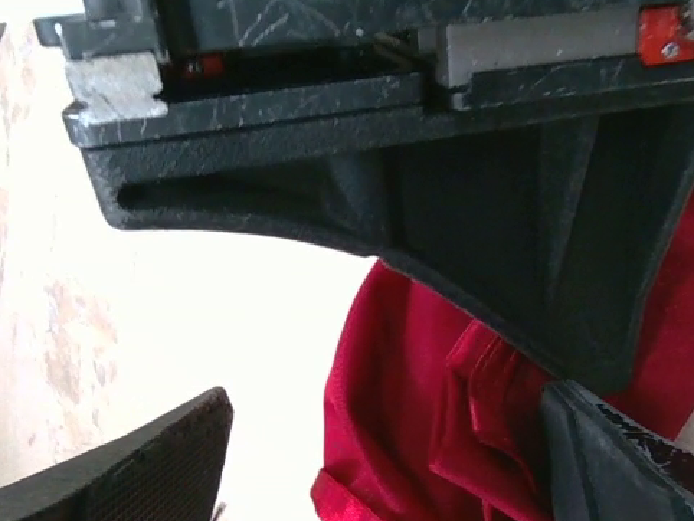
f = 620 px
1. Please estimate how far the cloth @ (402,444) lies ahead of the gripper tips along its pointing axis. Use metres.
0.007 m
